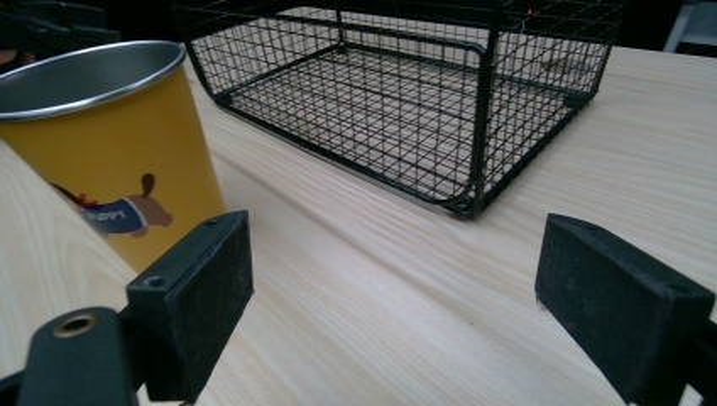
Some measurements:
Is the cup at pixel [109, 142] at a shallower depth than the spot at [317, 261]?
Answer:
yes
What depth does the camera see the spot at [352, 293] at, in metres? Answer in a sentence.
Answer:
From the viewpoint of this photo, the spot at [352, 293] is 0.193 m away.
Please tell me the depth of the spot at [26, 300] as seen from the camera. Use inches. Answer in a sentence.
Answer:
The spot at [26, 300] has a depth from the camera of 8.3 in.
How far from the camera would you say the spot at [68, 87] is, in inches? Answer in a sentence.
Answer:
The spot at [68, 87] sits 7.4 in from the camera.
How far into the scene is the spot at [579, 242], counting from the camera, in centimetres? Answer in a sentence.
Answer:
In camera coordinates, the spot at [579, 242] has a depth of 7.9 cm.
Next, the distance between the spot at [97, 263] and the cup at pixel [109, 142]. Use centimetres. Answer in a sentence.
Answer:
The actual distance between the spot at [97, 263] and the cup at pixel [109, 142] is close to 12.2 cm.
